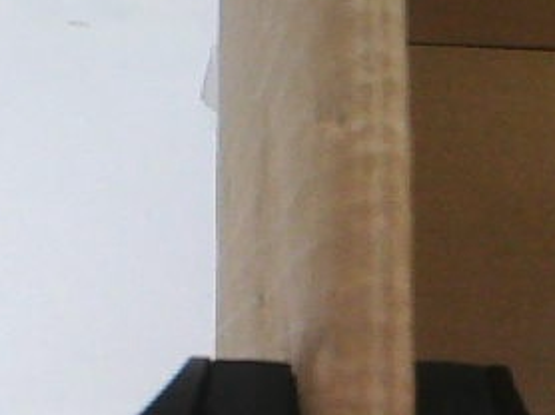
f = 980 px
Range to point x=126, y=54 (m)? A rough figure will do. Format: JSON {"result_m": 0.69}
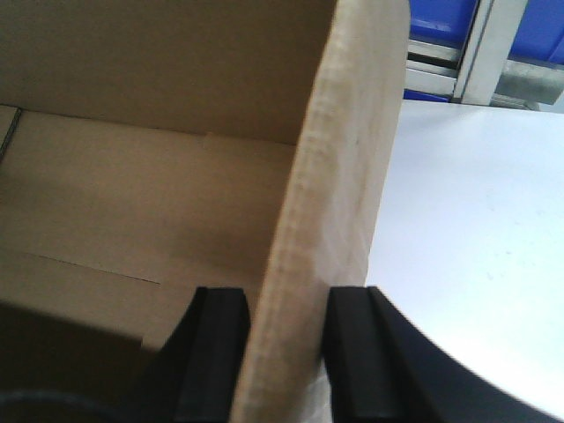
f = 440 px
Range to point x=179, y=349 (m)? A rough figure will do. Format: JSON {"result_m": 0.08}
